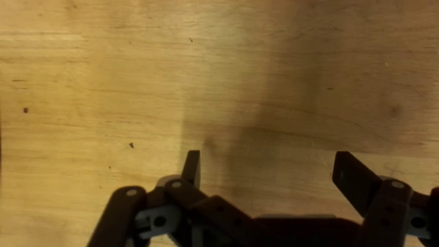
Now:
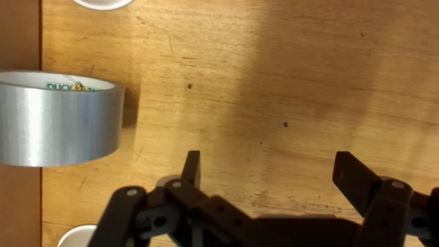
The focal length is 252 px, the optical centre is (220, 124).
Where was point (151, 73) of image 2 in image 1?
out of view
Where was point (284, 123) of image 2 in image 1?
[130, 144]
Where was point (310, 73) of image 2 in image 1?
[146, 87]
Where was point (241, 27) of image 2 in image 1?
[65, 44]
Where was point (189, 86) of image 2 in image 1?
[25, 110]
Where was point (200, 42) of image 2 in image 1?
[27, 62]
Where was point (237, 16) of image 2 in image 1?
[59, 32]
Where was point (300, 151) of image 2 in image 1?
[153, 174]
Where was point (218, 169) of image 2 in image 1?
[70, 200]
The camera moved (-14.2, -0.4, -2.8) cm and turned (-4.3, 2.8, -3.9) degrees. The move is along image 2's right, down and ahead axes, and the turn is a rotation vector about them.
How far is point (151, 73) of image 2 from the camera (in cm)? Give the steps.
In image 1: out of view, so can't triangulate
Depth ≈ 22.6 cm
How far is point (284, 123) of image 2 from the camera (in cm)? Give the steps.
In image 1: (130, 144)
Lens distortion: small
Corrected for the turn = (130, 144) rotated by (4.3, -2.8, 3.9) degrees = (116, 119)
Disparity in x = 116 - 284 = -168 px
Pixels from centre = 116 - 220 = -104 px
Depth = (focal length · move right - pixels from centre · move ahead) / disparity = (252 · (-14.2) - (-104) · (-2.8)) / (-168) = (-3578.4 - 291.2) / (-168) = -3869.6 / (-168) = 23.0 cm
